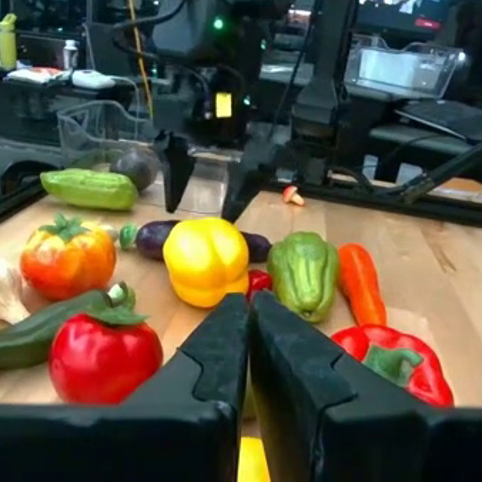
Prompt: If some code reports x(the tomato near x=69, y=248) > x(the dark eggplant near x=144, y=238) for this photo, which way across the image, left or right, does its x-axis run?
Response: left

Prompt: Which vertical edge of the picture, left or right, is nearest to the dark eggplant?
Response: left

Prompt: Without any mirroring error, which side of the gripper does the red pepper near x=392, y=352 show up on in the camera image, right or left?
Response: right

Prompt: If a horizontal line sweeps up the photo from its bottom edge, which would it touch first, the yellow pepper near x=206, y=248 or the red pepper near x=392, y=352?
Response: the red pepper

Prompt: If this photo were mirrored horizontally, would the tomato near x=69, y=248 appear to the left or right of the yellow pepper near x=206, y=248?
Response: right

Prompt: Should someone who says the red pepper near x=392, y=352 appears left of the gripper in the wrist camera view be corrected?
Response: yes

